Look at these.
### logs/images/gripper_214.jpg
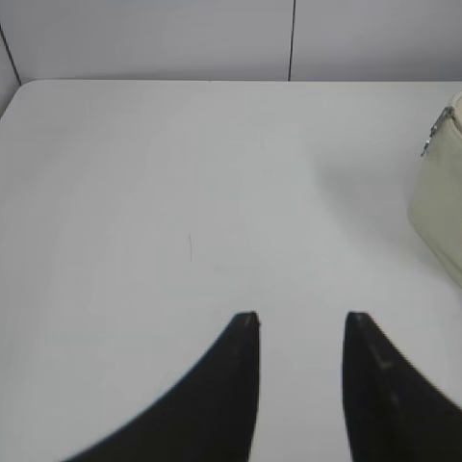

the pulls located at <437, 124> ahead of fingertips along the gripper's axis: 13.1 inches
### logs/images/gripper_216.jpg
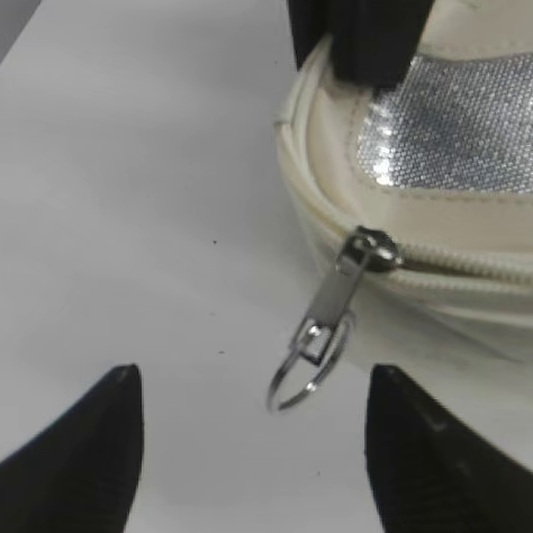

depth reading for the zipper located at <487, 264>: 4.0 inches
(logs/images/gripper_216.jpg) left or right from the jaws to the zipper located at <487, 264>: right
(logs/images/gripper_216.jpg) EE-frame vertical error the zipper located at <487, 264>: up 1.5 inches
